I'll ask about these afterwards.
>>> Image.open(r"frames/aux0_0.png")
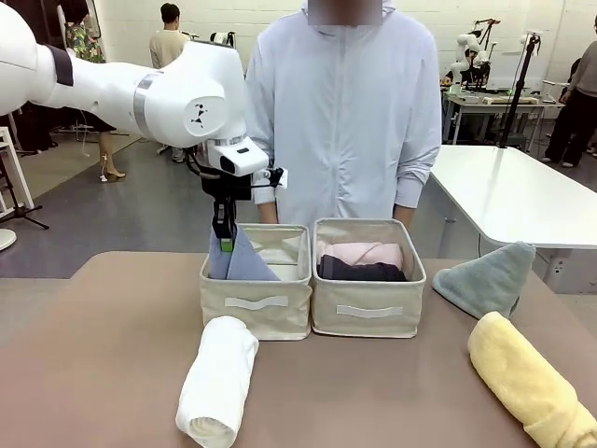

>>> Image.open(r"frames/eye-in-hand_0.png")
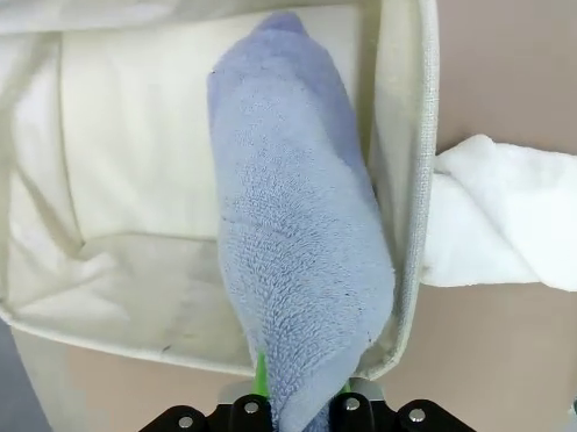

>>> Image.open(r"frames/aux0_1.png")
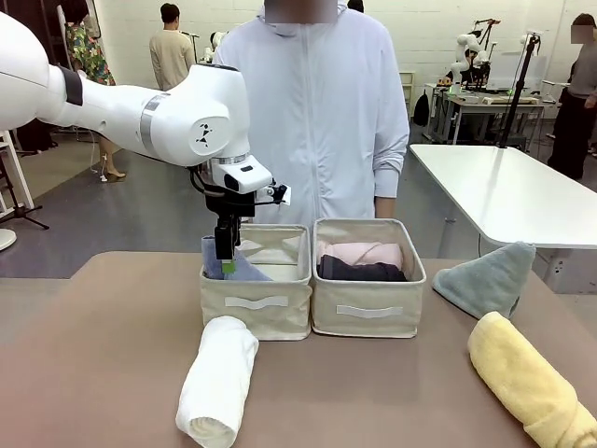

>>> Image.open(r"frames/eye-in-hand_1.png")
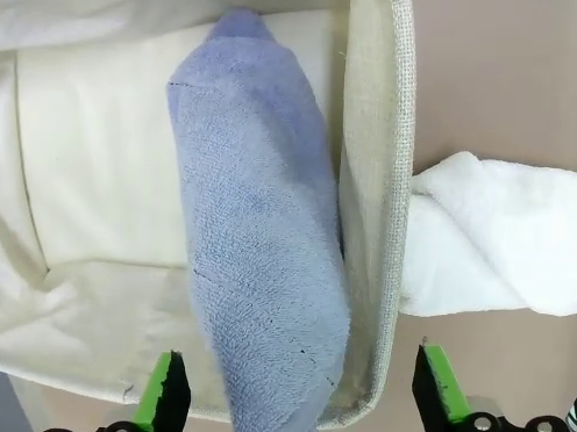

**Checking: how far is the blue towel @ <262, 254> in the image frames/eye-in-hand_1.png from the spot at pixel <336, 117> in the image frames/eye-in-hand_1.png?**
13.4 centimeters.

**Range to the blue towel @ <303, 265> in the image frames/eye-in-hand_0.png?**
13.4 centimeters.

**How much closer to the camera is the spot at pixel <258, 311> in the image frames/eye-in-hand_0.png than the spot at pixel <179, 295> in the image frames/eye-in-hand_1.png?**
15.7 centimeters.

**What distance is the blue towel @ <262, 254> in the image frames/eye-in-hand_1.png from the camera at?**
16.3 centimeters.

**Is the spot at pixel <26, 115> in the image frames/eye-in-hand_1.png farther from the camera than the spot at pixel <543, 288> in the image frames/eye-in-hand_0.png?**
No.

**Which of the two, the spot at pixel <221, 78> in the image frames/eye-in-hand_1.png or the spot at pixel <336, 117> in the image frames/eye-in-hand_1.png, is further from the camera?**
The spot at pixel <336, 117> in the image frames/eye-in-hand_1.png.

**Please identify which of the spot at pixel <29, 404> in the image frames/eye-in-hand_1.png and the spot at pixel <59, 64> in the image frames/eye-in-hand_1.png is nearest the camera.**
The spot at pixel <59, 64> in the image frames/eye-in-hand_1.png.

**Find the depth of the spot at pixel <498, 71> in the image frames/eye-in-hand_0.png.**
27.5 centimeters.

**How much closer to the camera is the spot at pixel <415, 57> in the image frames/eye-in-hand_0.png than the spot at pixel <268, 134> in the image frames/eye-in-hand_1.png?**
4.0 centimeters.

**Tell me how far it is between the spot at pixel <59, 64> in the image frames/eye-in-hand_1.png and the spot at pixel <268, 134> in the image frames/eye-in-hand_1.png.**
17.9 centimeters.

